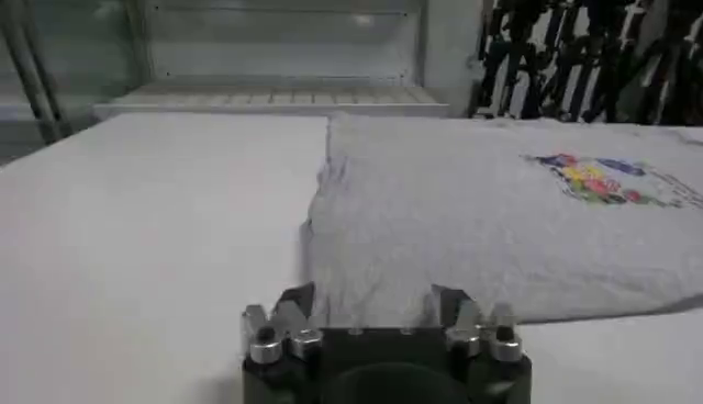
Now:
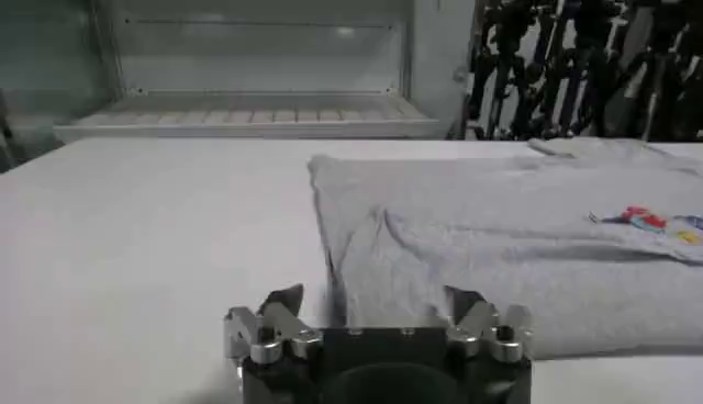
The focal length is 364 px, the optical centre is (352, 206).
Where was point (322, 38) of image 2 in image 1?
[339, 25]
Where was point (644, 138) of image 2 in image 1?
[653, 125]
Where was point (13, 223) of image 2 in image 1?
[81, 175]
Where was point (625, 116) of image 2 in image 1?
[639, 106]
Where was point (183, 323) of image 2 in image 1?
[224, 246]
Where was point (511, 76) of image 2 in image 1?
[522, 62]
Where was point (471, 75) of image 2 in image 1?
[481, 62]
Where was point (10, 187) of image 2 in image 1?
[73, 149]
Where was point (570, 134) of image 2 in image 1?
[580, 121]
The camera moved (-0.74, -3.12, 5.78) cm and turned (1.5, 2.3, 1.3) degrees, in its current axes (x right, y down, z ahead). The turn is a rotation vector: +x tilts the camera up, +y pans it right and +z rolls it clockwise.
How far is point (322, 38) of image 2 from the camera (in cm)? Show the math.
In image 1: (339, 25)
Lens distortion: small
Corrected for the turn = (339, 25) rotated by (-1.5, -2.3, -1.3) degrees = (321, 37)
Disparity in x = 321 − 322 = -1 px, too small to triangulate
Depth by eye ≈ 115.8 cm
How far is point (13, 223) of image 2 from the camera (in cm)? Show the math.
In image 1: (81, 175)
Lens distortion: small
Corrected for the turn = (81, 175) rotated by (-1.5, -2.3, -1.3) degrees = (58, 190)
Disparity in x = 58 − 13 = 45 px
Pixels from centre = 58 − 352 = -294 px
Depth = (focal length × move right − pixels from centre × move ahead) / disparity = (364 × (-0.74) − (-294) × 5.78) / 45 = (-269.36 − (-1699.32)) / 45 = 1429.96 / 45 = 31.8 cm
